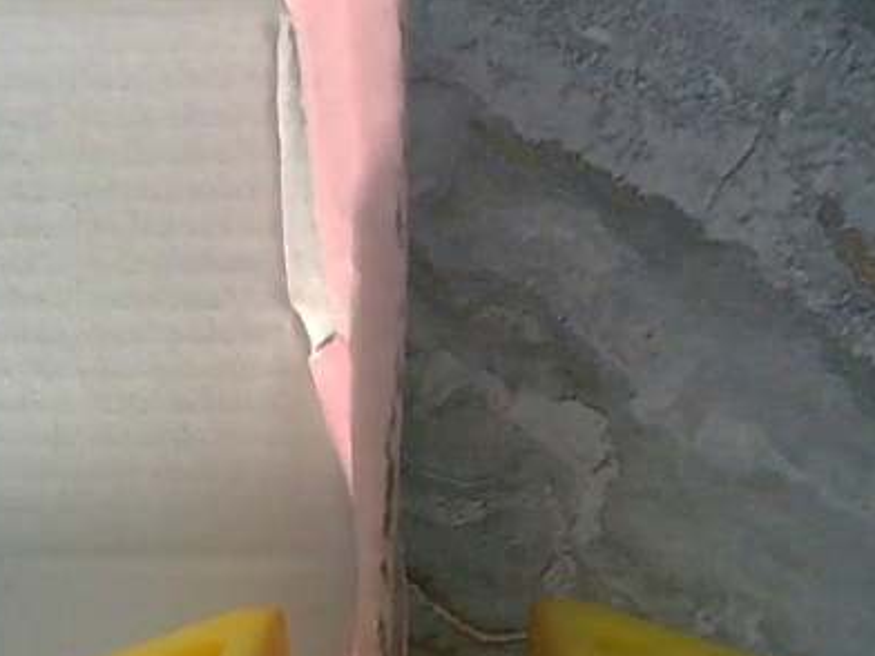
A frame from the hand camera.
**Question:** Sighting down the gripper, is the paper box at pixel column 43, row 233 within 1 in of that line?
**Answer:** No

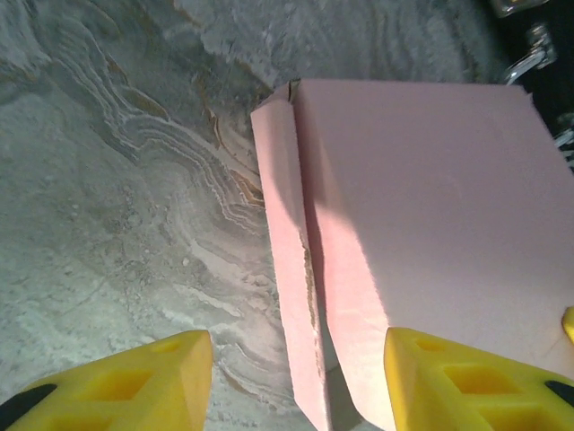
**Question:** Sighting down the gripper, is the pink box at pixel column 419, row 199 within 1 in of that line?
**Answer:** No

